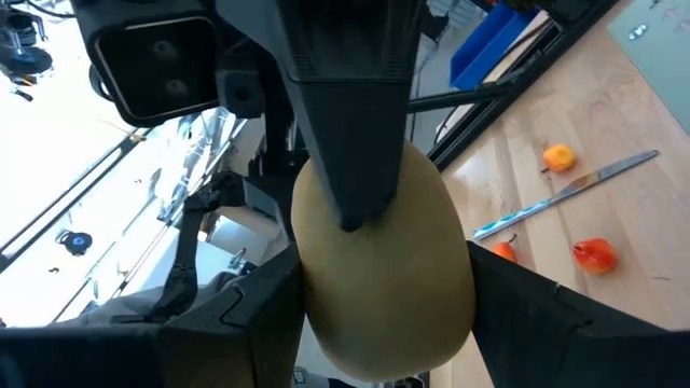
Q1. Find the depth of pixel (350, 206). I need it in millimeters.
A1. 79 mm

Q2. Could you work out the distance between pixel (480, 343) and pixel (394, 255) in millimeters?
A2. 34 mm

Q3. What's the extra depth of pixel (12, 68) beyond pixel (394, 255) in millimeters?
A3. 2092 mm

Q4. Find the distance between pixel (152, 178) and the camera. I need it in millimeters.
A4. 4498 mm

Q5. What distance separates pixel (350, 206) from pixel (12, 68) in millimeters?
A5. 3076 mm

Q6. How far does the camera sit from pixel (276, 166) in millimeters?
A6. 185 mm

